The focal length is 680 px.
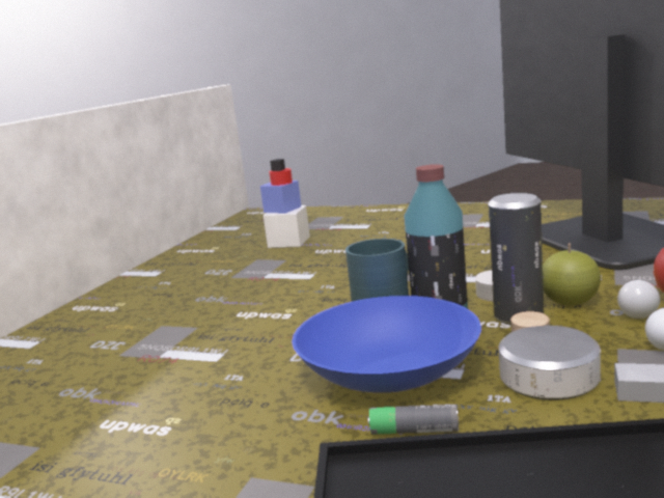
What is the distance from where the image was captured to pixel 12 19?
244.5cm

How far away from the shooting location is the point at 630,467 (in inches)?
18.64

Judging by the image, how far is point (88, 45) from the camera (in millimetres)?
2649

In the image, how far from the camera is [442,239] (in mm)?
727

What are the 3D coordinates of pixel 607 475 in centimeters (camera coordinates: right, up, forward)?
(18.9, -15.5, 46.8)

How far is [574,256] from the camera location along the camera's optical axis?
0.744 metres

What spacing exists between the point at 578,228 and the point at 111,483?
29.44 inches

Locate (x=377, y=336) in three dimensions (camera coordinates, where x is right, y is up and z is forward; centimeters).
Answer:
(4.7, -9.2, 71.3)

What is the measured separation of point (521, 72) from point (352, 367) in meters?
0.659

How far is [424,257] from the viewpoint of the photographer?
737mm

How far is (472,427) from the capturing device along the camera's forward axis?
21.59 inches

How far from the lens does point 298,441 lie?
558 millimetres

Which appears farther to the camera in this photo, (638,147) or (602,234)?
(602,234)

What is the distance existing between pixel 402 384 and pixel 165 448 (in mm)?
205

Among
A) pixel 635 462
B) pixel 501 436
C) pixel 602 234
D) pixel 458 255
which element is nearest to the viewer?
pixel 635 462

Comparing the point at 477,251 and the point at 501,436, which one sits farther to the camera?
the point at 477,251

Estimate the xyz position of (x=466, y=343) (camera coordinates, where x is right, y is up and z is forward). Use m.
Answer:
(0.126, -0.089, 0.641)

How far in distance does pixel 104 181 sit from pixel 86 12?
6.143 ft

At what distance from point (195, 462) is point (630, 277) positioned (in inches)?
22.14

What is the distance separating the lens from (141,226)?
3.707 ft

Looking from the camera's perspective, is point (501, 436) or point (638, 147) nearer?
point (501, 436)

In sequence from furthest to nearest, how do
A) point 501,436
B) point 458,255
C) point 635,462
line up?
point 458,255
point 501,436
point 635,462

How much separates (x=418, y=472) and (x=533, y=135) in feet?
2.450
